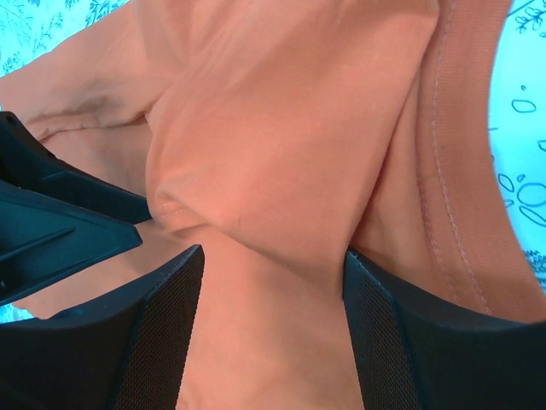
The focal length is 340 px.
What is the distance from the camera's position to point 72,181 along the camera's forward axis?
0.735ft

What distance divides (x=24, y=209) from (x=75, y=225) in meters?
0.025

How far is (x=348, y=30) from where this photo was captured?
0.126 m

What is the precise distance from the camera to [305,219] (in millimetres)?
139

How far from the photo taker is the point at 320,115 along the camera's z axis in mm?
136

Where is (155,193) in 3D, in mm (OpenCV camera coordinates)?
(-74, -10, 211)

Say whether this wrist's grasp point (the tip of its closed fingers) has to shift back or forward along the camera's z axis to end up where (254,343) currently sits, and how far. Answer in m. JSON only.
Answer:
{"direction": "forward", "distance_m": 0.046}

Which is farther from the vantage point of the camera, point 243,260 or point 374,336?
point 243,260

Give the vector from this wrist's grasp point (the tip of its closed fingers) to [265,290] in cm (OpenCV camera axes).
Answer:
(-0.3, 2.6, 3.7)

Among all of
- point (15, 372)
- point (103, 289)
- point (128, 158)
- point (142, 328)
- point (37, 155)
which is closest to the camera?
point (15, 372)

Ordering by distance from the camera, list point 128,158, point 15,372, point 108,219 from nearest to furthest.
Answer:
point 15,372
point 108,219
point 128,158

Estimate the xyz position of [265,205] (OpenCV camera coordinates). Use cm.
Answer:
(-0.3, -0.1, 14.8)

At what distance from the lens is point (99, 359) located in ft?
0.204

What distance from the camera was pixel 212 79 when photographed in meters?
0.175

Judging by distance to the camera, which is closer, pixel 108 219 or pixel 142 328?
pixel 142 328

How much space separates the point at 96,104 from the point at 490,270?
0.923 feet

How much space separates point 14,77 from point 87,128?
197 mm

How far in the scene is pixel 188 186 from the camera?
0.186m

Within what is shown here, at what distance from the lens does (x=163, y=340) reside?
9.6cm

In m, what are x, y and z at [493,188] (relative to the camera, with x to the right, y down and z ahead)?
(0.075, -0.007, 0.113)

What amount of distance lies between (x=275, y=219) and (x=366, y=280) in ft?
0.169

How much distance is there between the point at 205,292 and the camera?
221 mm

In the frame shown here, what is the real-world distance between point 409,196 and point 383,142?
0.022 metres

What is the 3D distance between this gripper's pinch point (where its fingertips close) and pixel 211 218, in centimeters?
3.7

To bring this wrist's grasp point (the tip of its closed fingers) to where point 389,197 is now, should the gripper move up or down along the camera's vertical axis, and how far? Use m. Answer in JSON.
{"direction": "up", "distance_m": 0.023}

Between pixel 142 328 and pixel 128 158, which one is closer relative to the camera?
pixel 142 328
